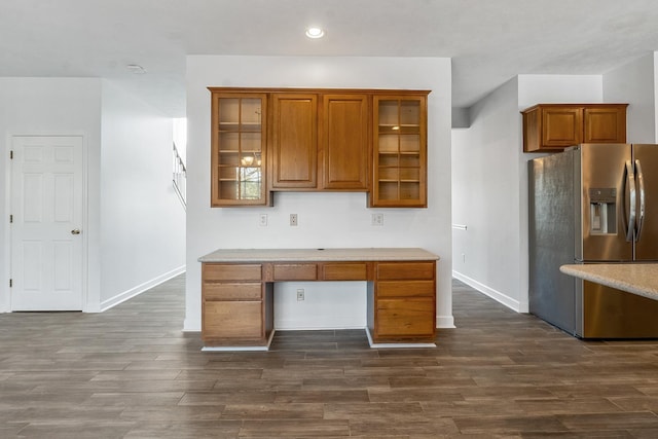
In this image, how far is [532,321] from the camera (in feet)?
13.1

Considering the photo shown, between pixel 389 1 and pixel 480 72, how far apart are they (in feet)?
6.33

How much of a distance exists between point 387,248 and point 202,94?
8.09 ft

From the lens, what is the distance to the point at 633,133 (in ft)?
13.0

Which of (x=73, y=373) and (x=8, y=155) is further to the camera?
(x=8, y=155)

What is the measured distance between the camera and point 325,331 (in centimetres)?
374

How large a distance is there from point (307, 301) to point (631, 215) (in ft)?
10.2

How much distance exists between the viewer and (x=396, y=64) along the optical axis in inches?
151

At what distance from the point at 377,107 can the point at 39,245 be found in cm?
425

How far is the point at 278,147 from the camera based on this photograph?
3.54m

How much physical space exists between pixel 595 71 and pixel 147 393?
5.44 m

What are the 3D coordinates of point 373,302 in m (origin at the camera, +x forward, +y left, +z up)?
(3.25, -0.39, -0.73)

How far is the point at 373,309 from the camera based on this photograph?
325 cm

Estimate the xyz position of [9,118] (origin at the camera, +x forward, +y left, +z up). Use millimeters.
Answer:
(4395, 3800, 1199)

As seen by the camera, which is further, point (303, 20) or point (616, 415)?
point (303, 20)

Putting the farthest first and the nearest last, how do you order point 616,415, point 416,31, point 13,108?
1. point 13,108
2. point 416,31
3. point 616,415

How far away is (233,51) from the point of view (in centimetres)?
370

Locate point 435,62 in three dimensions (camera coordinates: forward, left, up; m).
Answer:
(3.85, -1.11, 1.64)

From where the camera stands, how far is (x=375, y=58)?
12.5 feet

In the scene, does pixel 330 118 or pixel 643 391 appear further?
pixel 330 118

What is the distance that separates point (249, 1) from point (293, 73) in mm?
1025

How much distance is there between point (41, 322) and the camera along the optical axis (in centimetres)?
400

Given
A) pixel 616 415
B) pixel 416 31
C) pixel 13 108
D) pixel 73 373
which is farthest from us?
pixel 13 108
